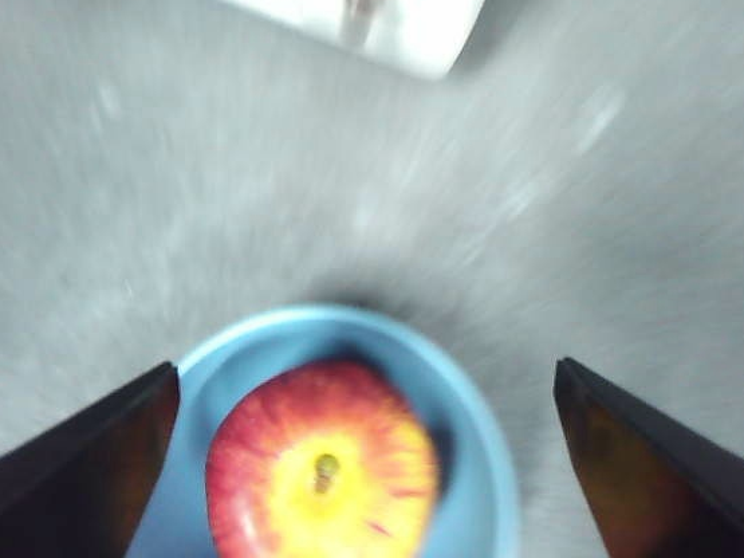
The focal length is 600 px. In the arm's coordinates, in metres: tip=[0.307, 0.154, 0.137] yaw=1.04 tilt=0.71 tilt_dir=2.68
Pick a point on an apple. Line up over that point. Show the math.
Apple: pixel (322, 470)
Spot straight below the gripper: (379, 400)
Gap right in the image ≈ -0.015 m
Gap up in the image ≈ -0.019 m
Image right, in the arm's axes = (cos(yaw), sin(yaw)) = (cos(1.04), sin(1.04)) = (0.506, 0.862)
Image up, in the arm's axes = (-sin(yaw), cos(yaw)) = (-0.862, 0.506)
Move = gap right × image right + gap up × image up = -0.015 × (0.506, 0.862) + (-0.019) × (-0.862, 0.506) = (0.009, -0.023) m
New position = tip + move = (0.307, 0.154) + (0.009, -0.023) = (0.316, 0.131) m
Distance to move = √(0.009² + (-0.023)²) = 0.025 m
Already lined up (within 0.02 m)? 0.025 ≥ 0.02, so no
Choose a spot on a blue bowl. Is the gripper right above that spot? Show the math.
Blue bowl: pixel (473, 525)
Spot straight below the gripper: (379, 400)
Gap right in the image ≈ 0.029 m
Gap up in the image ≈ -0.036 m
Image right, in the arm's axes = (cos(yaw), sin(yaw)) = (cos(1.04), sin(1.04)) = (0.506, 0.862)
Image up, in the arm's axes = (-sin(yaw), cos(yaw)) = (-0.862, 0.506)
Move = gap right × image right + gap up × image up = 0.029 × (0.506, 0.862) + (-0.036) × (-0.862, 0.506) = (0.046, 0.007) m
New position = tip + move = (0.307, 0.154) + (0.046, 0.007) = (0.353, 0.161) m
Distance to move = √(0.046² + 0.007²) = 0.047 m
Lined up (within 0.02 m)? 0.047 ≥ 0.02, so no
